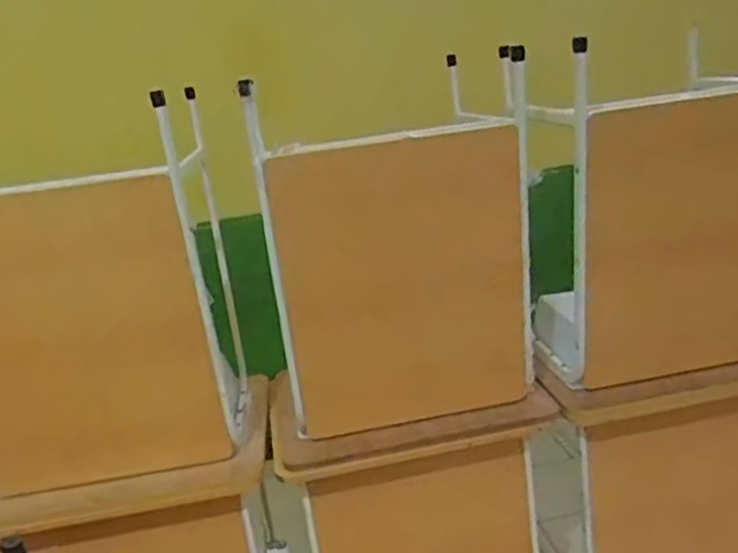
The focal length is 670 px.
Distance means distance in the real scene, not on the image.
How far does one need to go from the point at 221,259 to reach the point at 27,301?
590 millimetres

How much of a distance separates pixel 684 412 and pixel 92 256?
123.8 cm

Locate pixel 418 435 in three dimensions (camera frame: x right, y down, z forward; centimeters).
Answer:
(10.4, 33.5, 141.0)

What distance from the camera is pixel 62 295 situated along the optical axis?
119.3 cm

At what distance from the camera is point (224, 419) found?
4.476ft

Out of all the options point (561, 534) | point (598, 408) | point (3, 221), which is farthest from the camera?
point (561, 534)

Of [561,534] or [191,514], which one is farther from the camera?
[561,534]

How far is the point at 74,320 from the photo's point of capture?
1206mm

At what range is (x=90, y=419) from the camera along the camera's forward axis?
125.9 cm

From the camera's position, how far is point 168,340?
4.181 ft

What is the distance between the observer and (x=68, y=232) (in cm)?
116.8

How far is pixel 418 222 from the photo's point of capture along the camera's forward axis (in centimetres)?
169.4

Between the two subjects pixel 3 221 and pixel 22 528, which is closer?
pixel 3 221

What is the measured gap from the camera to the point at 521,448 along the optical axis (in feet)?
4.98

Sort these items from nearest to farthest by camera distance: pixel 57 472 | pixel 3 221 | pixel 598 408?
pixel 3 221, pixel 57 472, pixel 598 408

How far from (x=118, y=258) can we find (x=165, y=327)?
6.10 inches

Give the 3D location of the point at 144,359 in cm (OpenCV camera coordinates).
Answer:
(-42.6, 15.7, 126.7)

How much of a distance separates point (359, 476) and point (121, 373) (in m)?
0.54

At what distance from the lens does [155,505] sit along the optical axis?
1.34 metres

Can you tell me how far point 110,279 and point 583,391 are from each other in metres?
1.01

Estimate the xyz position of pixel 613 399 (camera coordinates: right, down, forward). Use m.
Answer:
(0.533, 0.268, 1.455)

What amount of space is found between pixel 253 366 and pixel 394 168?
0.78m

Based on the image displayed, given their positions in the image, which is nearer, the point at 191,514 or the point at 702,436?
the point at 191,514
